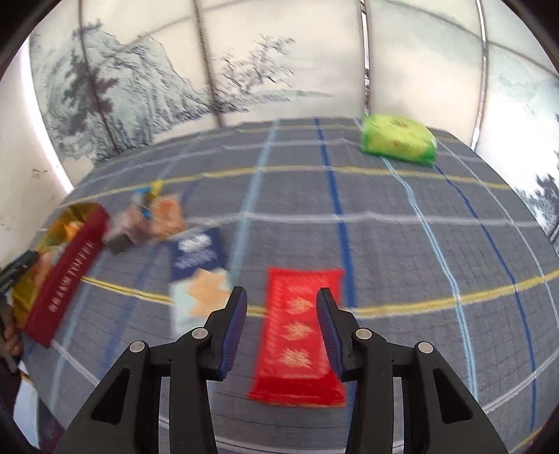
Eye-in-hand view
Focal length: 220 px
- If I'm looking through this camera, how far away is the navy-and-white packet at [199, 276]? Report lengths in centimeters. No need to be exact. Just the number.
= 17
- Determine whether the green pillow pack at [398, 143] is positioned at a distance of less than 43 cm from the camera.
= yes
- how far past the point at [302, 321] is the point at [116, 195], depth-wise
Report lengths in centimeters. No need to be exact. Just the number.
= 22
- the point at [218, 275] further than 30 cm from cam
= no
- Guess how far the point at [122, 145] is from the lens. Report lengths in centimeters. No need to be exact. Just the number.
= 67
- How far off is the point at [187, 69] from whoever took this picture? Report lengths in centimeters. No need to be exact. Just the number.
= 50
